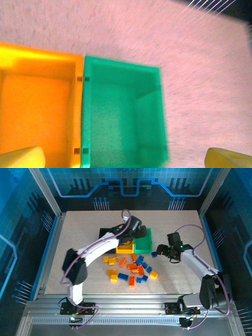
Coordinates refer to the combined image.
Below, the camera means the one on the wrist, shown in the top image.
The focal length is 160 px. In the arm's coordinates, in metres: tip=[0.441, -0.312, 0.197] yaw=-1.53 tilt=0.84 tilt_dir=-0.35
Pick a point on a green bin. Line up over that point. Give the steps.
Green bin: at (122, 70)
Going straight down, the gripper lands at: (88, 149)
Gap right in the picture ≈ 0.046 m
Gap up in the picture ≈ 0.114 m
Picture right, in the arm's axes = (cos(yaw), sin(yaw)) = (cos(-1.53), sin(-1.53)) = (0.041, -0.999)
Picture up, in the arm's axes = (-sin(yaw), cos(yaw)) = (0.999, 0.041)
Move = gap right × picture right + gap up × picture up = 0.046 × (0.041, -0.999) + 0.114 × (0.999, 0.041) = (0.116, -0.041) m
New position = tip + move = (0.441, -0.312) + (0.116, -0.041) = (0.557, -0.353) m
Distance to move = √(0.116² + (-0.041)²) = 0.123 m
Lined up before the move (within 0.02 m)? 0.123 ≥ 0.02, so no
